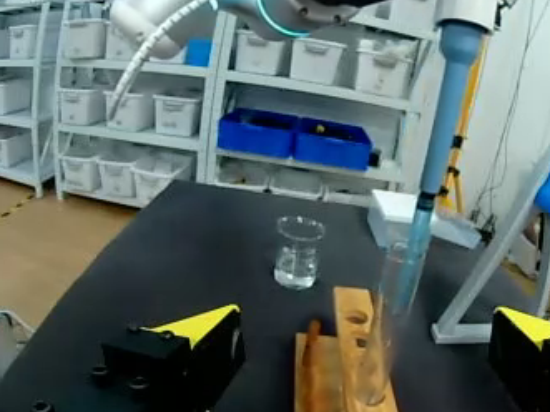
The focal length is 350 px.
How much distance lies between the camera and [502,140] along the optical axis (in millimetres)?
2222

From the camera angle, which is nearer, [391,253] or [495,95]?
[391,253]

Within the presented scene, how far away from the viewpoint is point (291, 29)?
33.3 cm

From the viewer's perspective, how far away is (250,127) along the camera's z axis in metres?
1.84

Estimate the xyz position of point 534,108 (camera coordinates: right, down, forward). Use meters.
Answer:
(1.963, -0.765, 2.094)

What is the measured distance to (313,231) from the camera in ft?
1.56

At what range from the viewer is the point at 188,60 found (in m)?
1.87

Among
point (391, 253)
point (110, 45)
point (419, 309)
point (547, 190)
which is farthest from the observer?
point (110, 45)

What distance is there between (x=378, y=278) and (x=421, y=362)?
181 mm

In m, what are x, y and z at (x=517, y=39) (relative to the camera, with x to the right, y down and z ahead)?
(1.712, -1.257, 1.910)

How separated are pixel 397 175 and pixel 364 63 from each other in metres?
0.68

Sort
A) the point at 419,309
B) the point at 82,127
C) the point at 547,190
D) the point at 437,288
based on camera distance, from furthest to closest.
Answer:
the point at 82,127, the point at 437,288, the point at 419,309, the point at 547,190

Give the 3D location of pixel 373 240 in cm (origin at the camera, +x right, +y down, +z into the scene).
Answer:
(18.1, 6.4, 63.6)

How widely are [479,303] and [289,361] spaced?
31.0 cm

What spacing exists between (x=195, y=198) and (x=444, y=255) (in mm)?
506

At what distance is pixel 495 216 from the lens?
2.45 m

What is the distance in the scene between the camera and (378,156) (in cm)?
199.8

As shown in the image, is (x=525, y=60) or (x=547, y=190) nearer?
(x=547, y=190)

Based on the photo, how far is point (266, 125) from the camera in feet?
7.05

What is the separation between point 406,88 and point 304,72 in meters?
0.76

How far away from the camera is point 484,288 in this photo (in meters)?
0.49

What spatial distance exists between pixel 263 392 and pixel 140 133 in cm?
199.7

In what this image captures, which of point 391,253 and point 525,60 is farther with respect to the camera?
point 525,60
